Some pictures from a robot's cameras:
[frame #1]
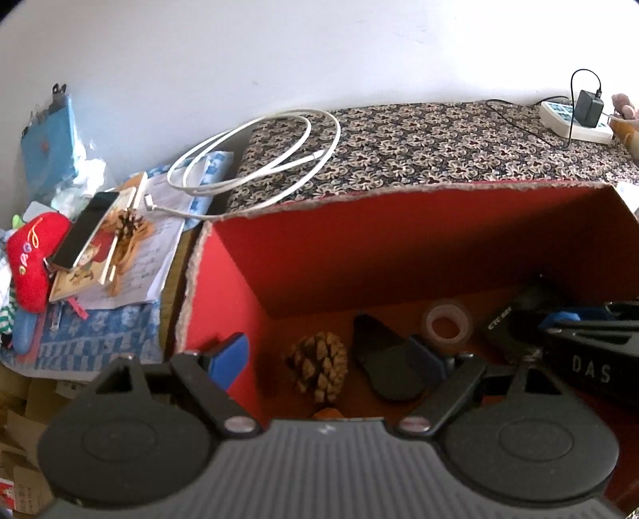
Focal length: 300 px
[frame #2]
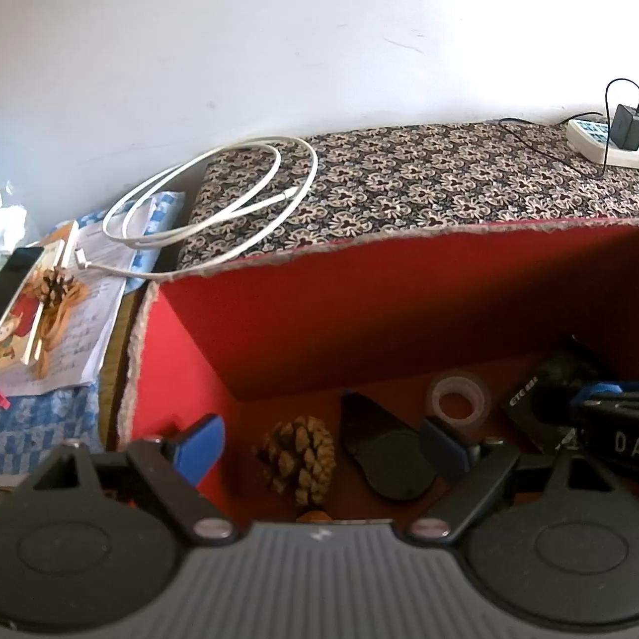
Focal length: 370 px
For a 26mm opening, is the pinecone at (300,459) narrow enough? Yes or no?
no

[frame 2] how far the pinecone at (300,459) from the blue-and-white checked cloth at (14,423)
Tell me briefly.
The pinecone at (300,459) and the blue-and-white checked cloth at (14,423) sit about 332mm from each other.

